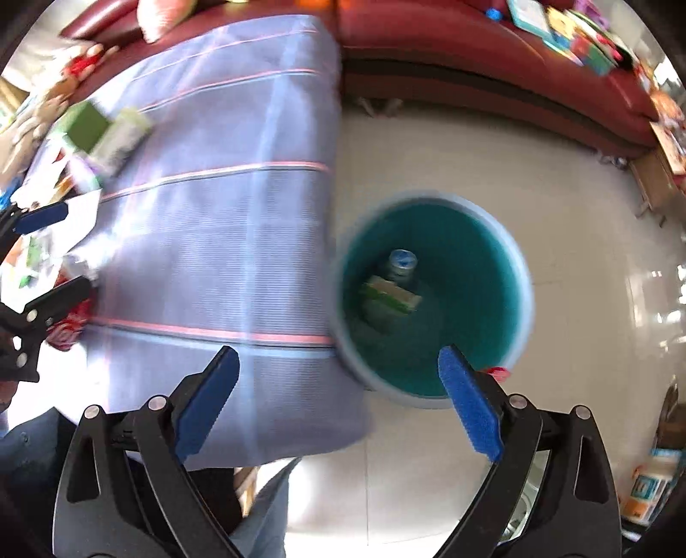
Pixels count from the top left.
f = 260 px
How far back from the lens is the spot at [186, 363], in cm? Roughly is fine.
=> The depth is 17 cm.
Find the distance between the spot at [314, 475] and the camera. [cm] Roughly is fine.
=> Roughly 56 cm from the viewpoint.
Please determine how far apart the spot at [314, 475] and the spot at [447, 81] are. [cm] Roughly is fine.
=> Roughly 123 cm in a straight line.
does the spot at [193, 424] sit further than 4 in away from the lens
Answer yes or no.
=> no
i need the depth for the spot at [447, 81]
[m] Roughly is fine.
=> It's about 0.60 m away.
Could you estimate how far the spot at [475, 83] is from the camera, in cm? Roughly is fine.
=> 59 cm, roughly.
